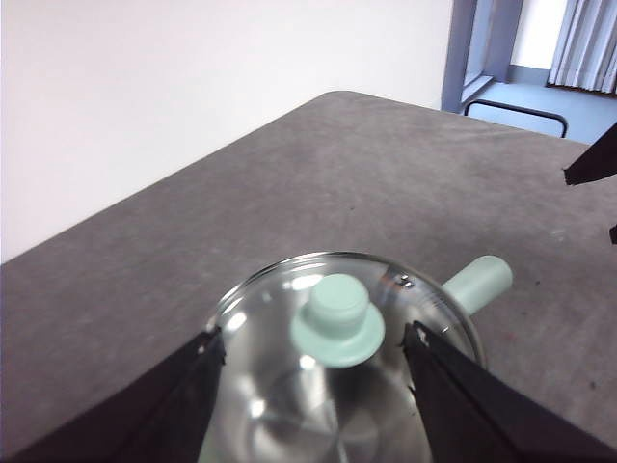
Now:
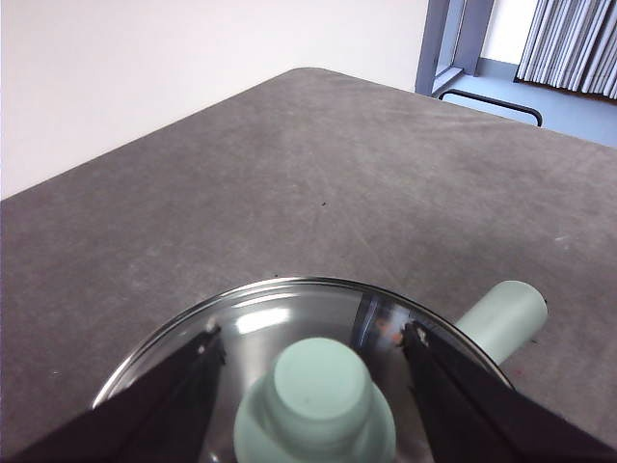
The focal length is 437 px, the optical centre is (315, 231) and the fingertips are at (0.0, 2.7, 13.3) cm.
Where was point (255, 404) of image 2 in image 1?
[303, 312]
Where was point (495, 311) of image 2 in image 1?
[469, 276]
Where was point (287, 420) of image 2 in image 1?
[321, 313]
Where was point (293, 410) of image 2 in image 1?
[325, 306]
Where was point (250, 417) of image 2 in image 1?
[300, 320]
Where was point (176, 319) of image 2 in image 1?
[253, 276]
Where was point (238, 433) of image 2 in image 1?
[294, 329]
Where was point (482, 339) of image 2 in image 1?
[458, 295]
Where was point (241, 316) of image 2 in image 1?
[293, 278]
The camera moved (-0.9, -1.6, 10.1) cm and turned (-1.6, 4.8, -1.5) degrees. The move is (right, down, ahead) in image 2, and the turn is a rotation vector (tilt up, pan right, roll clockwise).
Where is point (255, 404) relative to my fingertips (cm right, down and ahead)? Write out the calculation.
Match in image 1: (303, 312)
Lens distortion: small
Without the rotation = (303, 312) rotated by (1.6, -4.8, 1.5) degrees = (264, 299)
Disparity in y = 299 - 404 = -105 px
Pixels from centre = 299 - 231 = 68 px
Depth = (focal length * move down - pixels from centre * move ahead) / disparity = (437 * (-1.6) - 68 * 10.1) / (-105) = (-699.2 - 686.8) / (-105) = -1386 / (-105) = 13.2 cm
Right of the camera = (x - centre x) * depth / focal length = (255 - 315) * 13.2 / 437 = -1.8 cm
Down from the camera = (y - centre y) * depth / focal length = (404 - 231) * 13.2 / 437 = 5.2 cm
From the fingertips = (right, down, depth) - fingertips = (-1.8, 5.2, 13.2) - (0.0, 2.7, 13.3) = (-1.8, 2.5, -0.1) cm
Would closing now pinch that exact spot? no
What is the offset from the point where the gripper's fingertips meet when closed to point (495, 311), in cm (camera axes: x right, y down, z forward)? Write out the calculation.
Match in image 1: (469, 276)
Lens distortion: small
Without the rotation = (469, 276) rotated by (1.6, -4.8, 1.5) degrees = (428, 266)
Disparity in x = 428 - 495 = -67 px
Pixels from centre = 428 - 315 = 113 px
Depth = (focal length * move right - pixels from centre * move ahead) / disparity = (437 * (-0.9) - 113 * 10.1) / (-67) = (-393.3 - 1141.3) / (-67) = -1534.6 / (-67) = 22.9 cm
Right of the camera = (x - centre x) * depth / focal length = (495 - 315) * 22.9 / 437 = 9.4 cm
Down from the camera = (y - centre y) * depth / focal length = (311 - 231) * 22.9 / 437 = 4.2 cm
From the fingertips = (right, down, depth) - fingertips = (9.4, 4.2, 22.9) - (0.0, 2.7, 13.3) = (9.4, 1.5, 9.6) cm
Would closing now pinch that exact spot? no
